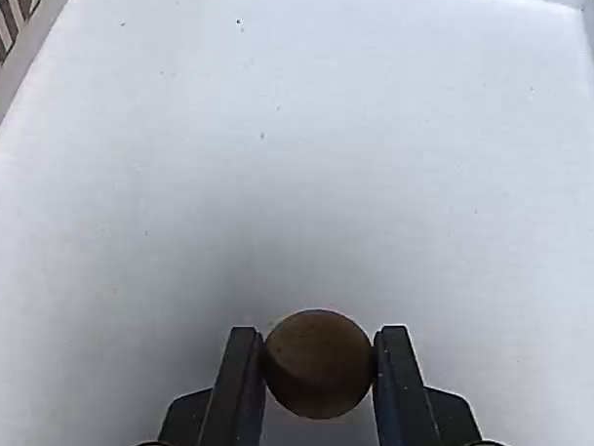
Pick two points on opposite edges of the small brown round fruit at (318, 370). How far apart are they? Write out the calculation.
Real span ≈ 2.1 cm
Opposite edges: (318, 309), (318, 419)
Apparent span = 419 − 309 = 110 px
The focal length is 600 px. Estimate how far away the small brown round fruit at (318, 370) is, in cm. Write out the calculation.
Depth = focal length × real span / apparent span = 600 × 2.1 / 110 = 11.5 cm
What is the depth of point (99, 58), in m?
0.203
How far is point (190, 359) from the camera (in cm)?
15.2
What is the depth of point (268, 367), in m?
0.112
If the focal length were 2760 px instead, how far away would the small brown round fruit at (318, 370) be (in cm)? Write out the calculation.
Depth = focal length × real span / apparent span = 2760 × 2.1 / 110 = 52.7 cm
